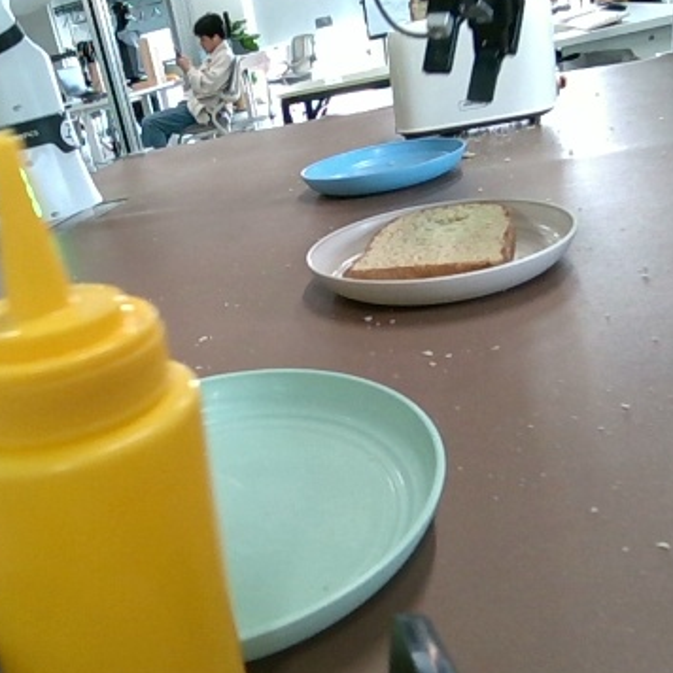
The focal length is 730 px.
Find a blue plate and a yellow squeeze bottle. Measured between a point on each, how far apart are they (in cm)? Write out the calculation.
Blue plate: pixel (380, 176), depth ≈ 80.3 cm
Yellow squeeze bottle: pixel (65, 439), depth ≈ 10.4 cm
Gap across the image ≈ 27.9 cm
Depth gap = 80.3 - 10.4 = 69.9 cm
Distance = √(gap across the image² + depth gap²) = √(27.9² + 69.9²) = 75.3 cm
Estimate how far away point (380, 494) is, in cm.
29.9
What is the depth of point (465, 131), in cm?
107.5
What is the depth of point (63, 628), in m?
0.113
